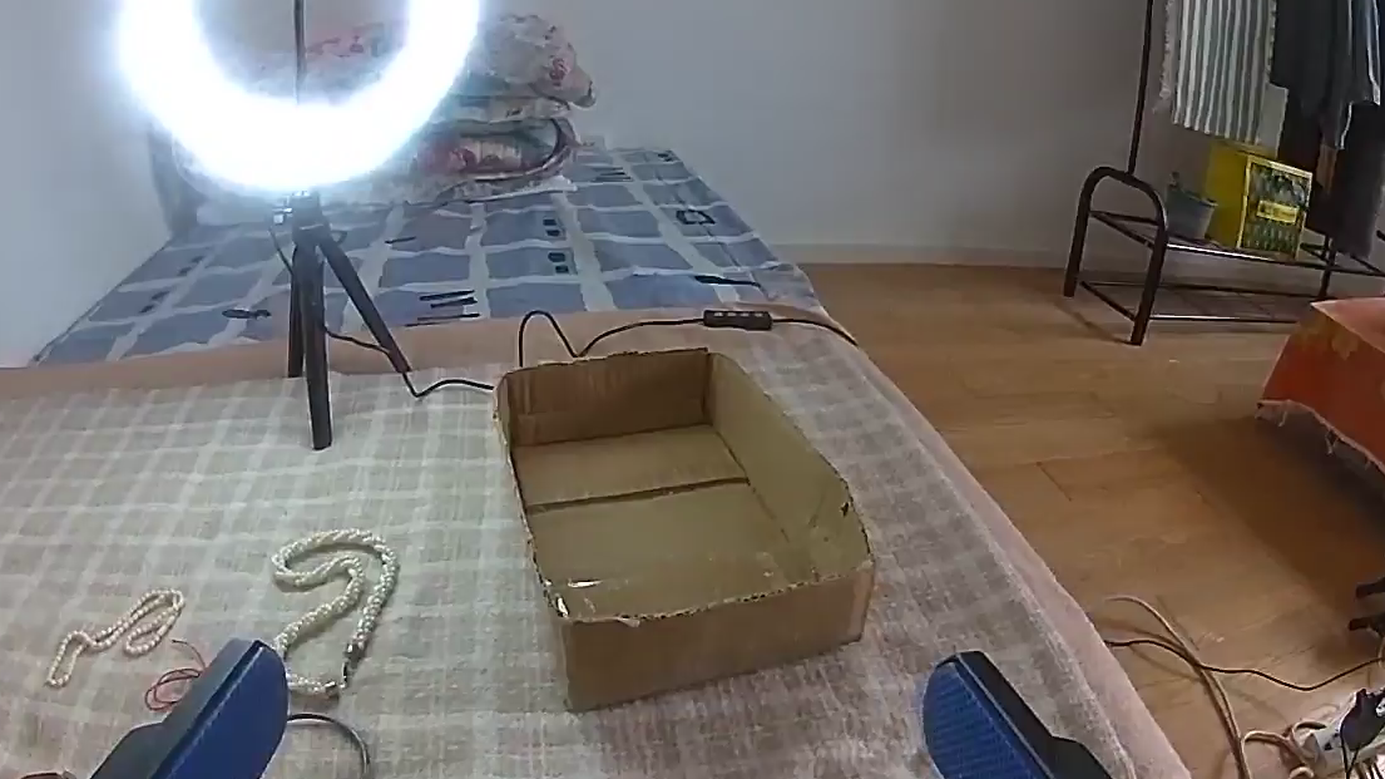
where is the cardboard box @ (693, 542) relative to the small tripod @ (303, 218) in camera left/right, up/down, forward/back terms? Give it in mm. -> 298 mm to the right, then 239 mm down, then 105 mm back.
Hey, can you tell me if the cardboard box @ (693, 542) is wider than 86 mm? -> Yes.
